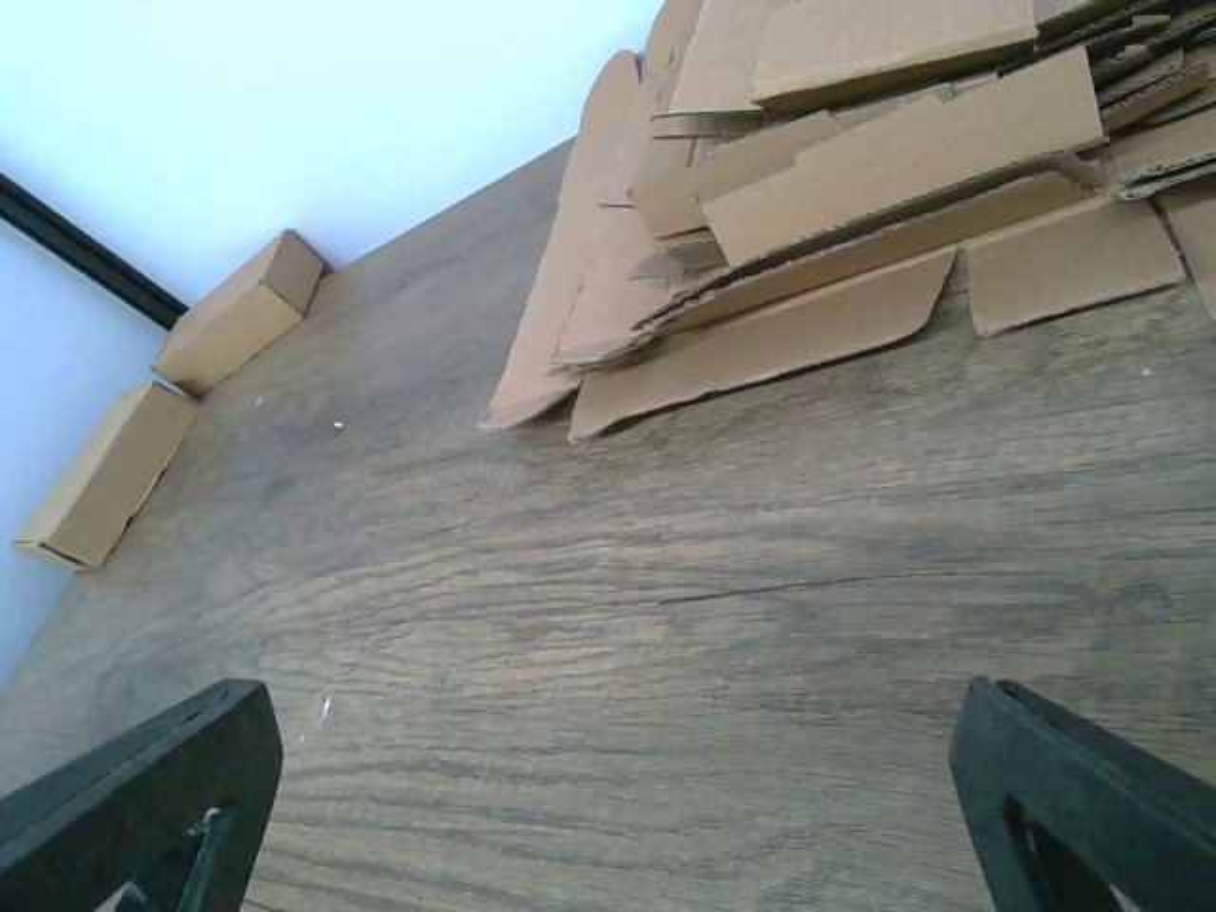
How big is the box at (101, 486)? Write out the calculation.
True size ≈ 18.5 cm
Opposite edges: (53, 560), (167, 390)
Apparent size = √((167 − 53)² + (560 − 390)²) = 205 px
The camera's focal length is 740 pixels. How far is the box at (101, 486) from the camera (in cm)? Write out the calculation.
Depth = focal length × true size ÷ apparent size = 740 × 18.5 ÷ 205 = 66.8 cm
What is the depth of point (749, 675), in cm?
23.4
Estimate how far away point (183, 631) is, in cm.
49.7
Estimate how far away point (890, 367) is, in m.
0.27
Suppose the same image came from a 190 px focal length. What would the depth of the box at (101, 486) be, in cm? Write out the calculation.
Depth = focal length × true size ÷ apparent size = 190 × 18.5 ÷ 205 = 17.1 cm
